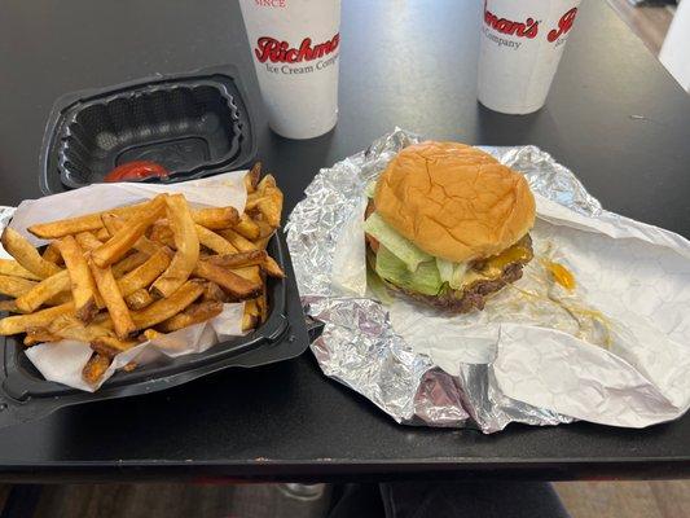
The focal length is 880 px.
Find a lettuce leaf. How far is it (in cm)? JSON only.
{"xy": [395, 242], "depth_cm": 56.3}
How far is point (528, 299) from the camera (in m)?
0.59
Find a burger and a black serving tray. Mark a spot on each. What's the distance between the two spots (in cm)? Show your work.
Burger: at (448, 225), depth ~ 54.4 cm
Black serving tray: at (149, 130), depth ~ 65.8 cm
Difference across the image ~ 22.2 cm
Depth difference = 65.8 - 54.4 = 11.4 cm
Total distance = sqrt(difference across the image**2 + depth difference**2) = sqrt(22.2**2 + 11.4**2) = 25.0 cm
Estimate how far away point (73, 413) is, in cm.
50.1
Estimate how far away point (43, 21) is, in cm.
81.9
